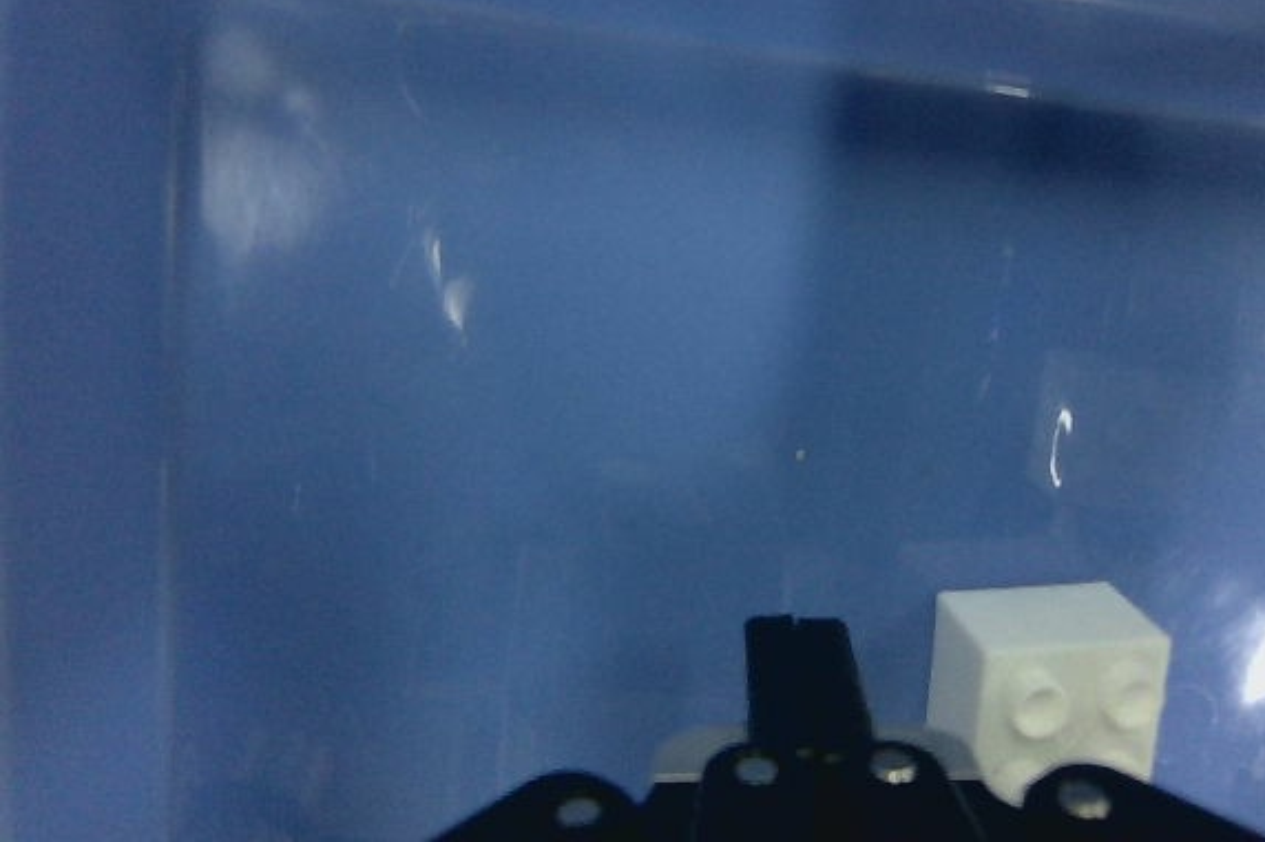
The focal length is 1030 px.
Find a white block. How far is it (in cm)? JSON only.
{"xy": [1049, 675], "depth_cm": 15.9}
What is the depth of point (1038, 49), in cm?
14.3
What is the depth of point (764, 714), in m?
0.128
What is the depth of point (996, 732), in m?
0.160
